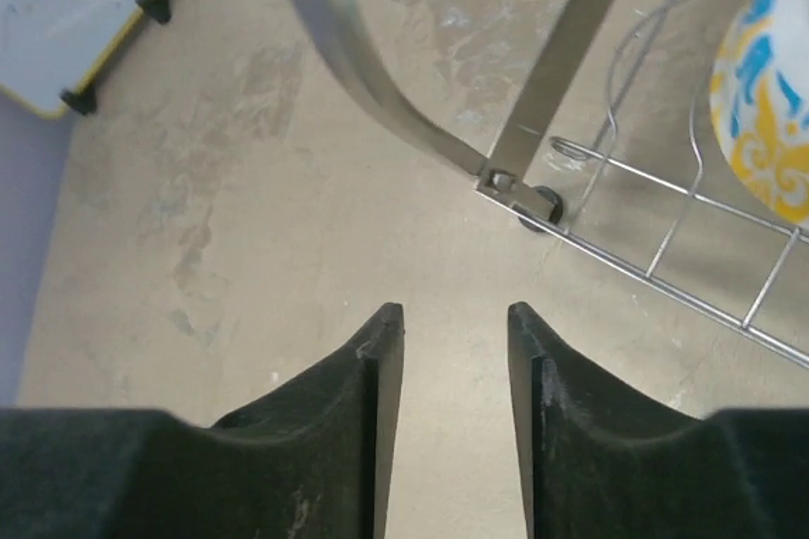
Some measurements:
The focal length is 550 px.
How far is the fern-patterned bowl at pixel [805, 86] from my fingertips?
11.4 cm
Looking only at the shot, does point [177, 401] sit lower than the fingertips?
yes
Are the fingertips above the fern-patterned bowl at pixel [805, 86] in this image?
no
